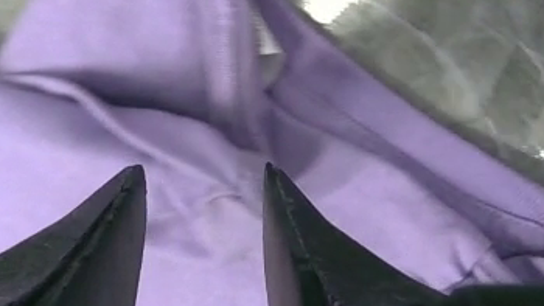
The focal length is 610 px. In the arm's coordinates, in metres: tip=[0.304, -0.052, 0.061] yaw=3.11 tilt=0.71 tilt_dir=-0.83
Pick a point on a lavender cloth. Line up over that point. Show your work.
Lavender cloth: at (126, 66)
Spot straight below the gripper: (284, 118)
Error right in the image ~ -0.049 m
Error up in the image ~ 0.011 m
Image right, in the arm's axes = (cos(yaw), sin(yaw)) = (cos(3.11), sin(3.11)) = (-1.000, 0.032)
Image up, in the arm's axes = (-sin(yaw), cos(yaw)) = (-0.032, -1.000)
Move = error right * image right + error up * image up = -0.049 * (-1.000, 0.032) + 0.011 * (-0.032, -1.000) = (0.049, -0.013) m
New position = tip + move = (0.304, -0.052) + (0.049, -0.013) = (0.353, -0.065) m
Distance to move = sqrt(0.049**2 + (-0.013)**2) = 0.051 m
Lined up already (within 0.02 m)? 0.051 >= 0.02, so no
